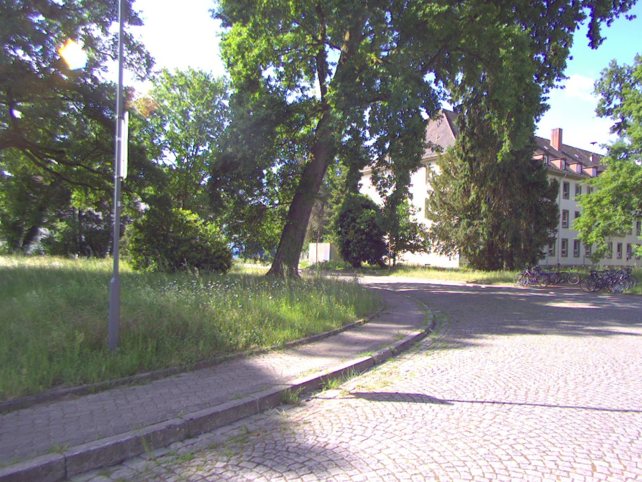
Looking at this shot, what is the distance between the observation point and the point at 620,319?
1114 cm

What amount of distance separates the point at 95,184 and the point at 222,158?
13566 millimetres

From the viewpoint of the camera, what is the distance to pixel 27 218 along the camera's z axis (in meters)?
39.4

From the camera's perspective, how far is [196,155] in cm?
3731

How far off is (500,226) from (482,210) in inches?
63.3

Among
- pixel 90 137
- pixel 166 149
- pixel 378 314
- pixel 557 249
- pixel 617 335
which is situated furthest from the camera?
pixel 557 249

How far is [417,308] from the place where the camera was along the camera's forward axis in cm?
1233

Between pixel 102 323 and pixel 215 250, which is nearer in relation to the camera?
pixel 102 323

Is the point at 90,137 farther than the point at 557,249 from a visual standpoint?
No

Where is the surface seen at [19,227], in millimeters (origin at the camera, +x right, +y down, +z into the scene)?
(-28254, -1237, 41315)

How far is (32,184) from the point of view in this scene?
1664 inches

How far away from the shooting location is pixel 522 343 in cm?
793

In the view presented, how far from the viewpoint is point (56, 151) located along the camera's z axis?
2142cm

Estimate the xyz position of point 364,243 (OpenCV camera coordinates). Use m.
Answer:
(3.67, 0.20, 37.45)

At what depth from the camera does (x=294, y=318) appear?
8176 mm

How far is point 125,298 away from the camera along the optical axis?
7020 millimetres

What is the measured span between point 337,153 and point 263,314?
8.05 m

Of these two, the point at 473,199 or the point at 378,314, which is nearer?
the point at 378,314

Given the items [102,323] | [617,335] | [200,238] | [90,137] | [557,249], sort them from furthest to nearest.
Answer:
[557,249] → [200,238] → [90,137] → [617,335] → [102,323]

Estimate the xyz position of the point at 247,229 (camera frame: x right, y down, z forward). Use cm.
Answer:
(-371, -55, 2237)

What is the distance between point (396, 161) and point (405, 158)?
0.30 metres

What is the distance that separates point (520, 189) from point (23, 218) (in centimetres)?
4178

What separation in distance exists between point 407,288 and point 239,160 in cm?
970
